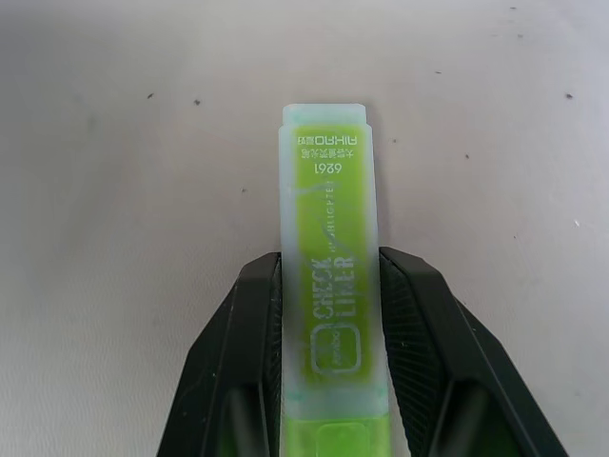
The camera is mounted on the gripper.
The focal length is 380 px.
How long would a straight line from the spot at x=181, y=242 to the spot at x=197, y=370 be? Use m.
0.047 m
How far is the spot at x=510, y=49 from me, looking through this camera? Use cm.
12.2 cm
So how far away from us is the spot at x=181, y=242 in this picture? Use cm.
10.2 cm
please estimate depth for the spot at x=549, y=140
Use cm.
11.6 cm
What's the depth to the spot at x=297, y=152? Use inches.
3.8 in
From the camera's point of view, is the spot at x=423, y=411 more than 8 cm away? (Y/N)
N
